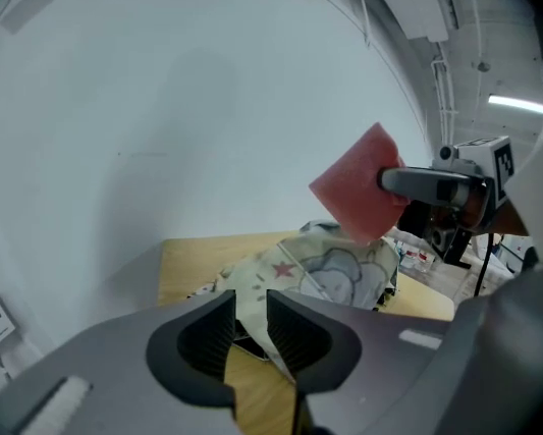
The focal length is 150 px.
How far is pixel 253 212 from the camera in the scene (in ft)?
1.772

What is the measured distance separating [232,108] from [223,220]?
0.359 m

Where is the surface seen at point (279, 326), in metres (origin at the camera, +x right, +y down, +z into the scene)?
(0.007, 0.071, 0.089)

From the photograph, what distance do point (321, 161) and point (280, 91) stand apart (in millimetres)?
334

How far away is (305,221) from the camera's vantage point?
699 millimetres

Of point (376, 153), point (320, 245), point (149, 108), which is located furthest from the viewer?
point (149, 108)

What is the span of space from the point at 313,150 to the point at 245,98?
1.114 feet

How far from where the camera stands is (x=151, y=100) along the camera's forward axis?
26.9cm

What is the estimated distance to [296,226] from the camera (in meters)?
0.681

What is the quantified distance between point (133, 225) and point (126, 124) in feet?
0.920

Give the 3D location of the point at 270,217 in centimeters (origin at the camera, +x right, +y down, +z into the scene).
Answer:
(-0.4, 0.0, 58.8)

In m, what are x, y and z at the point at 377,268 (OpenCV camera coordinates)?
(0.150, 0.071, 0.194)

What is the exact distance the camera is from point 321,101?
22.31 inches

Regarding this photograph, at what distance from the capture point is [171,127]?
32.5 centimetres

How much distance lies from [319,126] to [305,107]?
0.349 feet

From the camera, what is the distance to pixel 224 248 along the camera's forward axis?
419mm

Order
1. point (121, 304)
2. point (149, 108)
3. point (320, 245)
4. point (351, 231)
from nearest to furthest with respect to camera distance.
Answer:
point (351, 231)
point (320, 245)
point (149, 108)
point (121, 304)

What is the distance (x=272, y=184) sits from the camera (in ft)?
1.806

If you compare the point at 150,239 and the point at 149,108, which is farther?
the point at 150,239

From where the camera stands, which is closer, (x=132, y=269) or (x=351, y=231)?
(x=351, y=231)

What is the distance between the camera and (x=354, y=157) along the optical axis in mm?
145

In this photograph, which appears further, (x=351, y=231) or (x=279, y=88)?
(x=279, y=88)

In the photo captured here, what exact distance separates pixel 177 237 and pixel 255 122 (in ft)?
1.461
